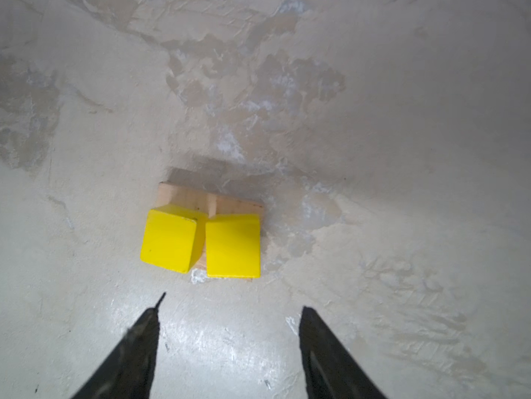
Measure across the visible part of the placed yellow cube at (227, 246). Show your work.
Physical size ≈ 3.0 cm
Edge pixels: (206, 246), (259, 246)
Apparent size = 259 - 206 = 53 px
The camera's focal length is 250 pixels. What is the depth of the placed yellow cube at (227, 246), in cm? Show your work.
Distance = focal length · physical size / apparent size = 250 · 3.0 / 53 = 14.2 cm
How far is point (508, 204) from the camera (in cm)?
16.2
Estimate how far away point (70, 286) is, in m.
0.202
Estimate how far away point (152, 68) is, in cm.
19.2
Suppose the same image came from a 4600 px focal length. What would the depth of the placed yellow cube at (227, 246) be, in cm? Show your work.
Distance = focal length · physical size / apparent size = 4600 · 3.0 / 53 = 260.4 cm
